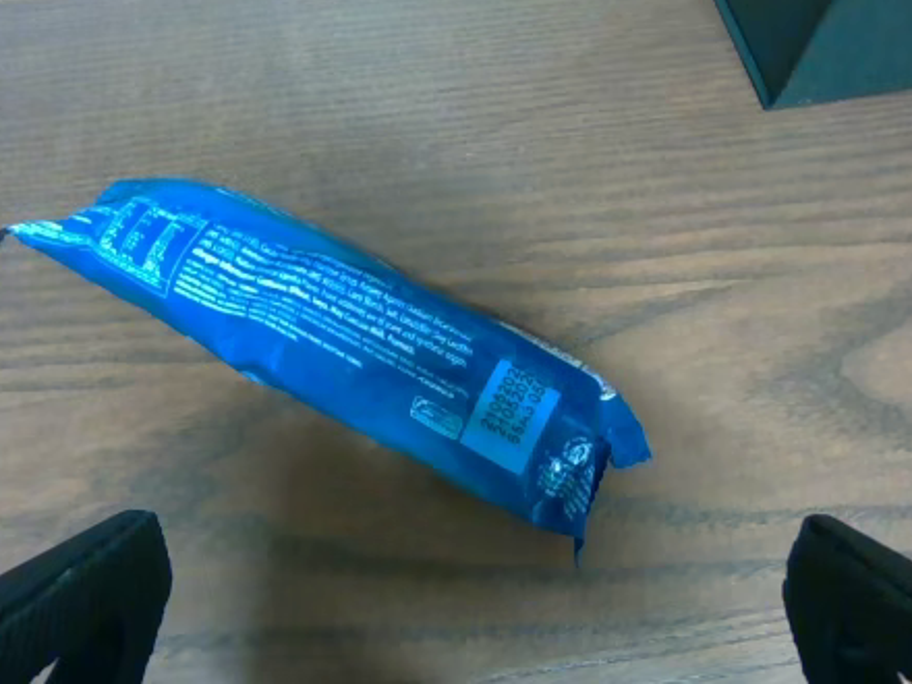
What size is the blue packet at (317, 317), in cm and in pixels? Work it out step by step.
Real span ≈ 15.5 cm
Edge pixels: (96, 203), (603, 466)
Apparent span = √((603 - 96)² + (466 - 203)²) = 571 px
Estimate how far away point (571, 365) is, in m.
0.171
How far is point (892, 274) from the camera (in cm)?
22.3
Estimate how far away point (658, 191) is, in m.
0.236
